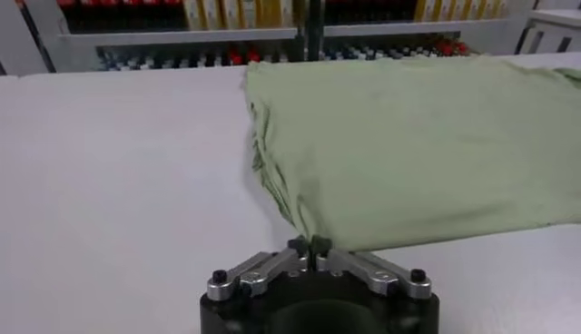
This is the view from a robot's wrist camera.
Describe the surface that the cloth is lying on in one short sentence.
The cloth is lying on a smooth white surface.
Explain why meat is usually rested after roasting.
To help it keep its juices.
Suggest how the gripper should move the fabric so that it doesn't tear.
Pull it slowly and gently.
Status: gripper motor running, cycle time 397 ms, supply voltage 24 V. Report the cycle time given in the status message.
The cycle time is 397 ms.
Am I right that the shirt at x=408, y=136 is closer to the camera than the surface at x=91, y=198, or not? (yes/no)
no
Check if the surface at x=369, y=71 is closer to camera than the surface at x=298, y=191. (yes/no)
no
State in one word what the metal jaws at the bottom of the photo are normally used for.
Gripping
